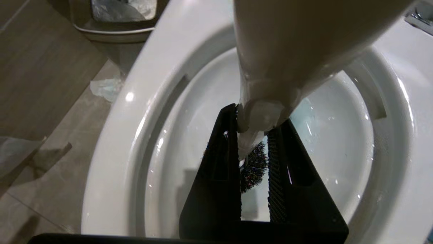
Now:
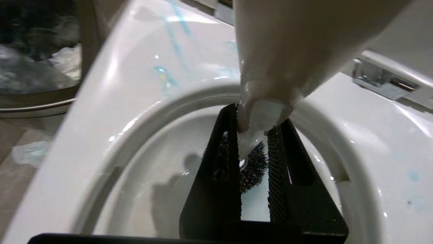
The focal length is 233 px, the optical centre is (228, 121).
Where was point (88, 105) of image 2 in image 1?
[173, 17]
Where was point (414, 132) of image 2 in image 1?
out of view
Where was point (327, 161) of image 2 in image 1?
[366, 102]
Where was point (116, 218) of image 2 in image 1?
[180, 120]
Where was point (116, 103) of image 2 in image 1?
[193, 18]
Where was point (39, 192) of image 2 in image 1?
[136, 76]
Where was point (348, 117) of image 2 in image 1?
[393, 52]
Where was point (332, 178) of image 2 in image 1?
[367, 117]
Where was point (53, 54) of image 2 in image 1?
[128, 0]
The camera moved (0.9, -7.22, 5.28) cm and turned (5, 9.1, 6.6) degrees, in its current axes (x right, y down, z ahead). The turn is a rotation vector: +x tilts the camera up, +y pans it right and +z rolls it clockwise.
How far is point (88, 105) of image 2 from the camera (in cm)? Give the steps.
In image 1: (173, 17)
Lens distortion: small
Without the rotation = (173, 17) rotated by (-5, -9.1, -6.6) degrees = (124, 45)
Disparity in y = 45 − 105 = -60 px
Pixels from centre = 45 − 121 = -76 px
Depth = (focal length × move down − pixels from centre × move ahead) / disparity = (233 × (-7.22) − (-76) × 5.28) / (-60) = (-1682.26 − (-401.28)) / (-60) = -1280.98 / (-60) = 21.3 cm
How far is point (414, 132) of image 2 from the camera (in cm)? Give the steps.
In image 1: out of view, so can't triangulate
Depth by eye ≈ 26.4 cm
